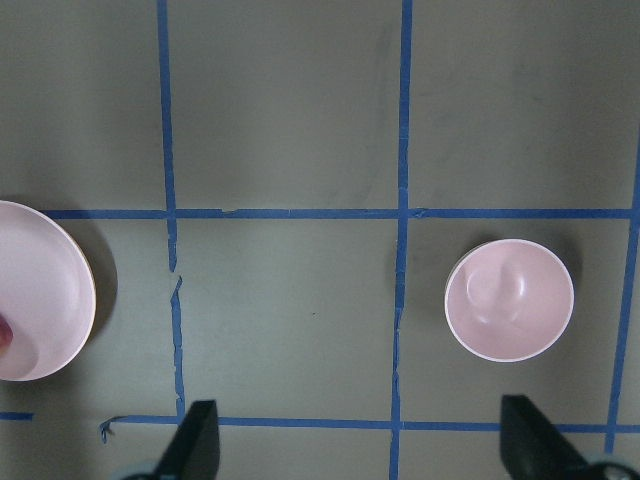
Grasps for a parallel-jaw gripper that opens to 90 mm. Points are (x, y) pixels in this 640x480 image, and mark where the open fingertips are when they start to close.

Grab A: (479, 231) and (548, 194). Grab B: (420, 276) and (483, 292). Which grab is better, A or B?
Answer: B

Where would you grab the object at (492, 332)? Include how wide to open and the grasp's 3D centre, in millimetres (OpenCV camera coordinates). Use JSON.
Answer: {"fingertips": [[451, 345], [482, 311]], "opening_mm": 47, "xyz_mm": [149, 88, 472]}

